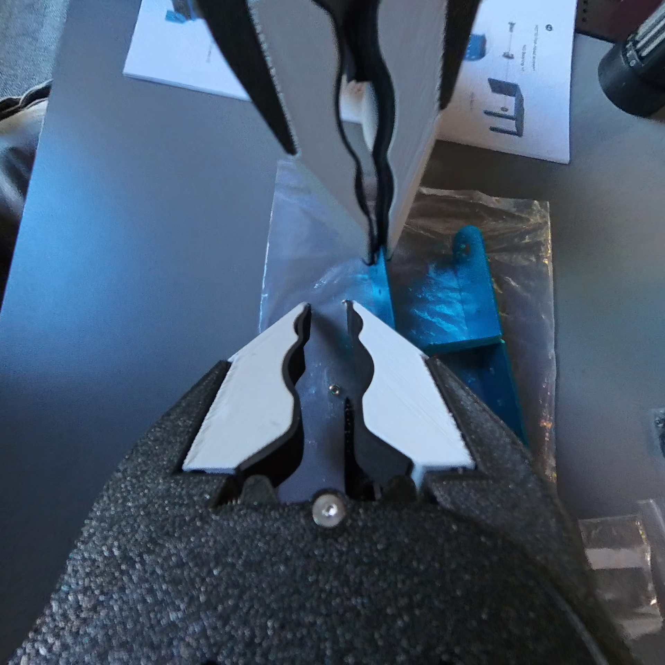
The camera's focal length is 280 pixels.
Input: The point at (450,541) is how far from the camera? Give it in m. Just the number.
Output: 0.047
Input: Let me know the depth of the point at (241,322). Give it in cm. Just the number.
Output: 15.4
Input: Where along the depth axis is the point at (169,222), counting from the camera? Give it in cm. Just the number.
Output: 15.7
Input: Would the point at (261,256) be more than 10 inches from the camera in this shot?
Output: No.
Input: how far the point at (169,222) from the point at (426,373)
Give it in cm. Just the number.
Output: 15.8
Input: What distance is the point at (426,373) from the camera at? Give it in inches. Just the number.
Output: 3.5
